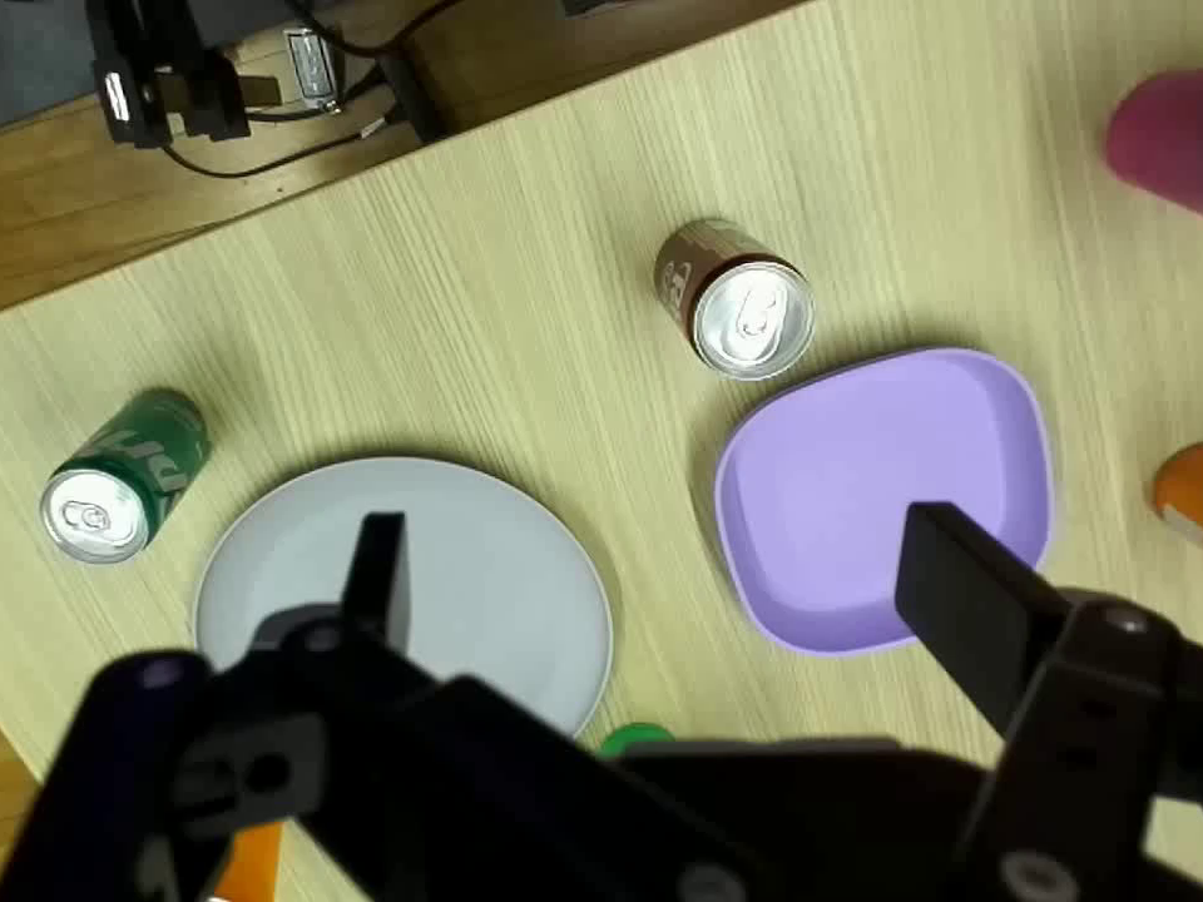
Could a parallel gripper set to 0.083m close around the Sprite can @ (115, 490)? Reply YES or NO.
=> YES.
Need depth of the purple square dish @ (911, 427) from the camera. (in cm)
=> About 53.2cm from the camera.
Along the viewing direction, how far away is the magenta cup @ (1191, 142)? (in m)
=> Close to 0.406m.
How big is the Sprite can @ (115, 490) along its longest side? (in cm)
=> Roughly 10.8cm.
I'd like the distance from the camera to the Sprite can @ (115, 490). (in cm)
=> Estimated at 45.0cm.
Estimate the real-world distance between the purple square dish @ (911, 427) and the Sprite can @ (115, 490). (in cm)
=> Straight line: 43.7cm.
